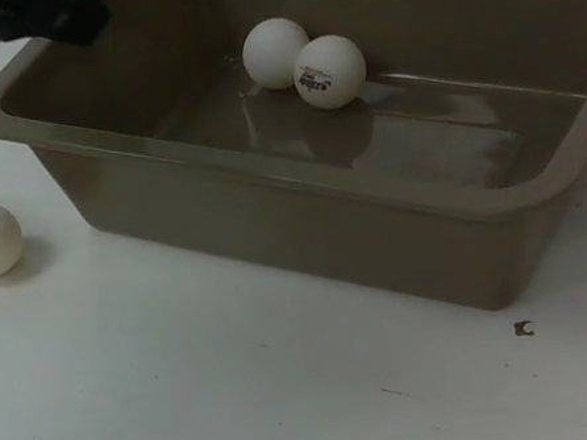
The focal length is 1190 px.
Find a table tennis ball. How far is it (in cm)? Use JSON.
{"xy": [327, 63], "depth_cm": 66.6}
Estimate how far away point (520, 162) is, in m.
0.619
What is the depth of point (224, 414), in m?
0.550
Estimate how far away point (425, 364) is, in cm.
54.0
